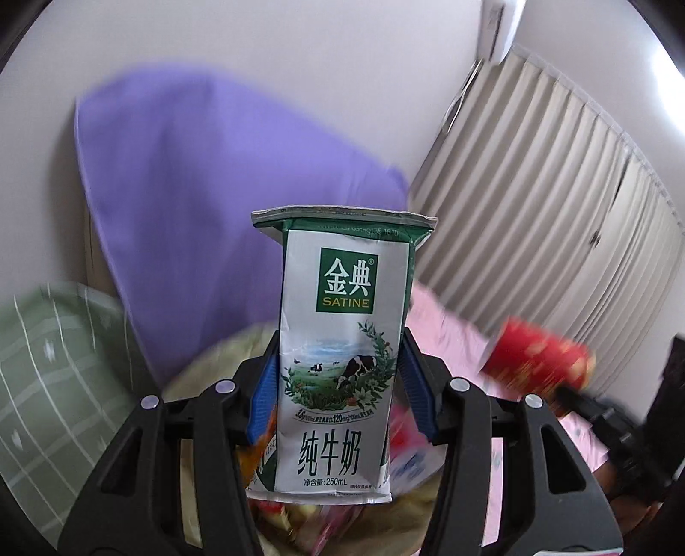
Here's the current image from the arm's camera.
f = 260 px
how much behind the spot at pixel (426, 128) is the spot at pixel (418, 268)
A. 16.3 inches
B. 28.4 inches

B.

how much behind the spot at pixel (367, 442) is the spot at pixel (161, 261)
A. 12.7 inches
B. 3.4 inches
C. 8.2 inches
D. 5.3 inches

B.

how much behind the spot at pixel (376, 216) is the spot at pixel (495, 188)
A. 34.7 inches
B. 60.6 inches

B.

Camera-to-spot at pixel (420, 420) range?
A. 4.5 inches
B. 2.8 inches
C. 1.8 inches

B.

